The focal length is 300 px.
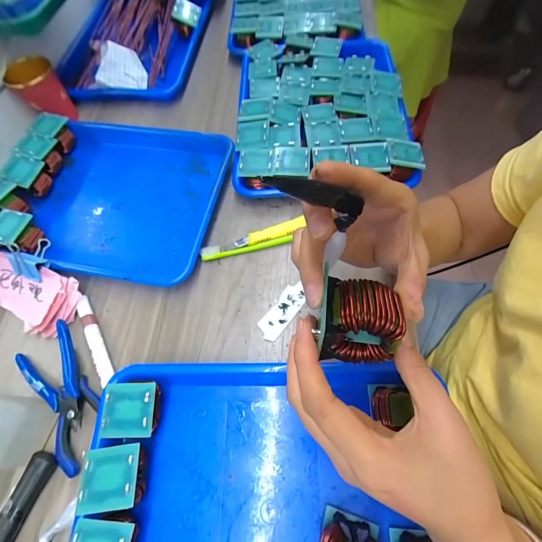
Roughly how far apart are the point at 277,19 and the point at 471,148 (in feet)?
5.325

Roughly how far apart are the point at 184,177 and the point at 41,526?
0.428 metres

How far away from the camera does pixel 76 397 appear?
306mm

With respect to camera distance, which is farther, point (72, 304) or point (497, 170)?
point (72, 304)

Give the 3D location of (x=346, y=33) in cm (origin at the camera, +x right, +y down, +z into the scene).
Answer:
(13.2, -41.6, 52.6)

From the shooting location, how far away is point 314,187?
0.408 feet

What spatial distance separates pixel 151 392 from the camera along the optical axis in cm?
27.5

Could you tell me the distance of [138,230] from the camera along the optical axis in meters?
0.421

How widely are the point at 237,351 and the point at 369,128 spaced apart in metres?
0.335

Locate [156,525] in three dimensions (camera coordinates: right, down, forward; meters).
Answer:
(-0.102, 0.227, 0.268)

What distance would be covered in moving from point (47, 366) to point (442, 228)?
475 millimetres

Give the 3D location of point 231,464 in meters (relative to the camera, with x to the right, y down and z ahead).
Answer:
(-0.038, 0.185, 0.286)

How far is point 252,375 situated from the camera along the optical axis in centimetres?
30.0

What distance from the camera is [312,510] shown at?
0.267 m

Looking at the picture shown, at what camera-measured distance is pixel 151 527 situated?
267 millimetres

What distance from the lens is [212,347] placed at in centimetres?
33.9

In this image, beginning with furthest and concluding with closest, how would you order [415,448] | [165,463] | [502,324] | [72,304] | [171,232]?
[171,232] > [72,304] > [165,463] > [502,324] > [415,448]

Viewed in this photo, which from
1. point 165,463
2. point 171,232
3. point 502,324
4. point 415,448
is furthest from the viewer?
point 171,232

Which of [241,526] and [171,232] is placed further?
[171,232]

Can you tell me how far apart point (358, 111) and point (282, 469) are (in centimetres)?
44.8

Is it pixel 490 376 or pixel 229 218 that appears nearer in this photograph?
pixel 490 376

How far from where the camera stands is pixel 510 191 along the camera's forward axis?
0.965 ft

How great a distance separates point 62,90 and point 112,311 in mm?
408
